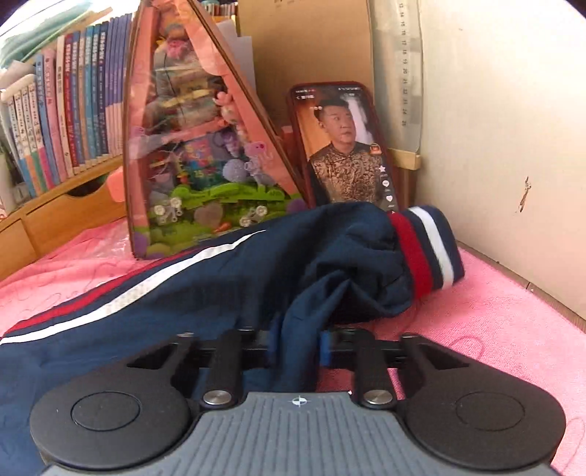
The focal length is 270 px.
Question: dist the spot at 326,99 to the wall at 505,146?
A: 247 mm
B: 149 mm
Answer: B

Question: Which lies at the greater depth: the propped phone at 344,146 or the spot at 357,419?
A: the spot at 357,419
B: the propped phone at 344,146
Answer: B

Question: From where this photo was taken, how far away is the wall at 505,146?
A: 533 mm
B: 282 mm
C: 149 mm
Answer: C

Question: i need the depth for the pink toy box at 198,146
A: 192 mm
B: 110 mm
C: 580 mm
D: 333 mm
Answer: A

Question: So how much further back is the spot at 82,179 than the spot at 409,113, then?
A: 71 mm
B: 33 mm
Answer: A

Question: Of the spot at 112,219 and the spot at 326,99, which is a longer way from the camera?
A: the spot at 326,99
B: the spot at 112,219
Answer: B

